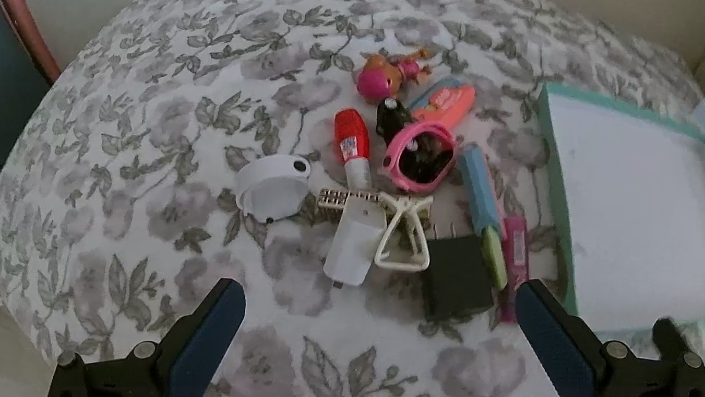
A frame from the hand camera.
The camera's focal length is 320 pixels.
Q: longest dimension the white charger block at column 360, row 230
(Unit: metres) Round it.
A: 0.05 meters.
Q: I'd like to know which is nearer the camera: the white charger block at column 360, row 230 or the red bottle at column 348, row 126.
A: The white charger block.
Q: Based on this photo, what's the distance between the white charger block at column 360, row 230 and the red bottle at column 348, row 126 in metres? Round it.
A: 0.11 meters.
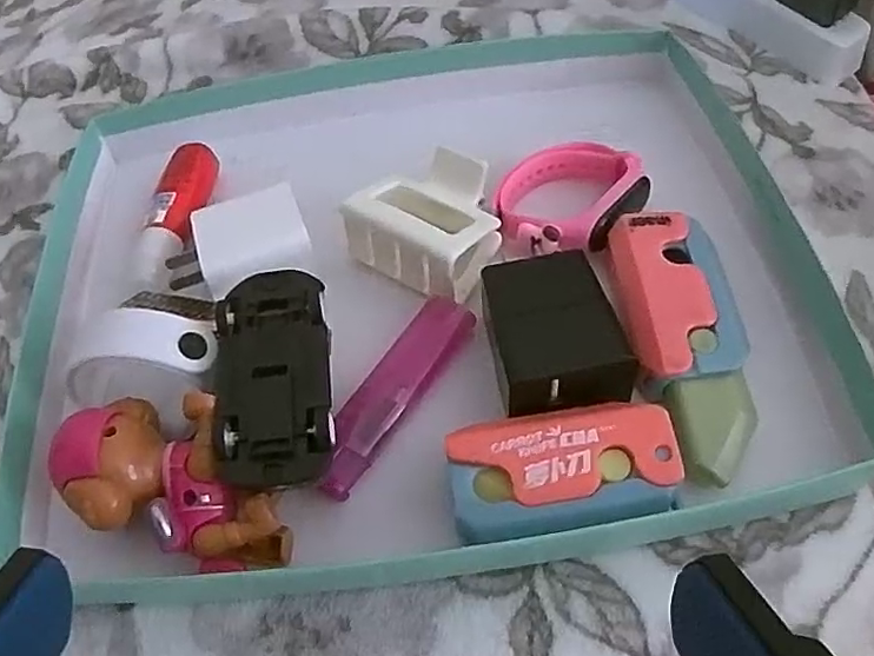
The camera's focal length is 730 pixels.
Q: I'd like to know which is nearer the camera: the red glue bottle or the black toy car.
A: The black toy car.
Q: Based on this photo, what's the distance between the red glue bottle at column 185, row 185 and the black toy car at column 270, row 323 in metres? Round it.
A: 0.11 meters.
